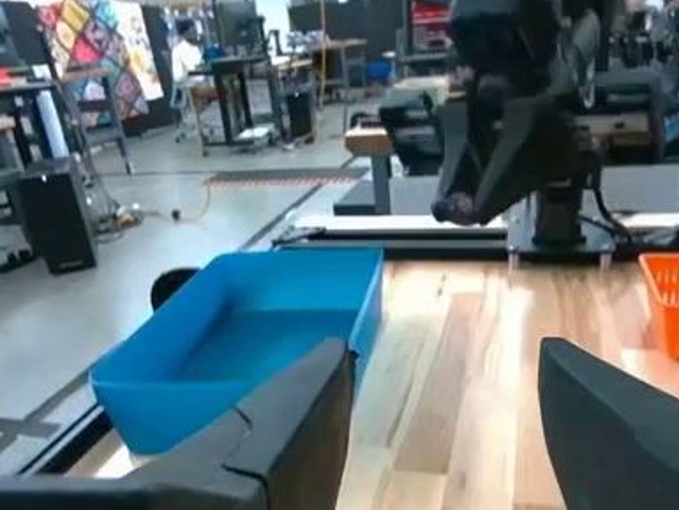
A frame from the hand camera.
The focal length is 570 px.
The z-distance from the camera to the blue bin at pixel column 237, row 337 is 593 mm.
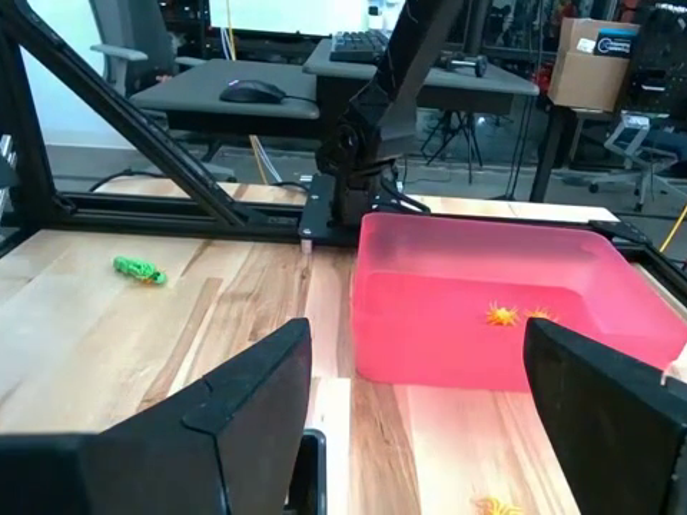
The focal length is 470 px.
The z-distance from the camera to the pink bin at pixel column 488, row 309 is 456 mm.
